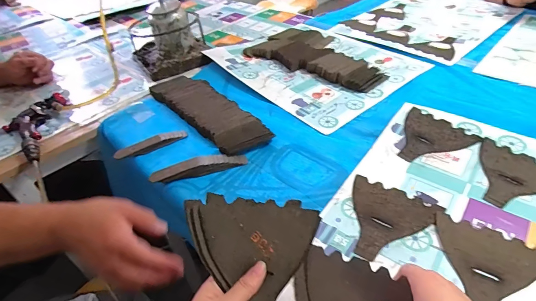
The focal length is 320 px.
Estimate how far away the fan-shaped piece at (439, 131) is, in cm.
54.2
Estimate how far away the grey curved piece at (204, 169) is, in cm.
55.2
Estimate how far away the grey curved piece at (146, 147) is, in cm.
61.7
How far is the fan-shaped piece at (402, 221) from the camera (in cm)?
43.1
